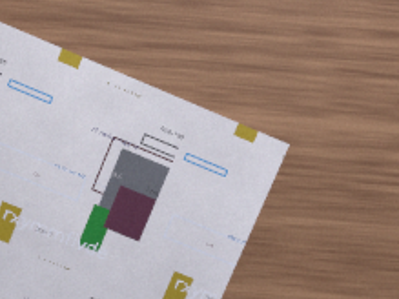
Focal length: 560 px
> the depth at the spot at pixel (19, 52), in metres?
0.221 m
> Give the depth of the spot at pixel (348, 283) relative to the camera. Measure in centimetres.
25.4 cm
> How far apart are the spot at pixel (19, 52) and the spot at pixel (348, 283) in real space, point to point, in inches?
6.8 in
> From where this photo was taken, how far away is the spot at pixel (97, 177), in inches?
8.9 in
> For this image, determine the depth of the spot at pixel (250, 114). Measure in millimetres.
245 mm
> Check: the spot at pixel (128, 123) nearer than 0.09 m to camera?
no
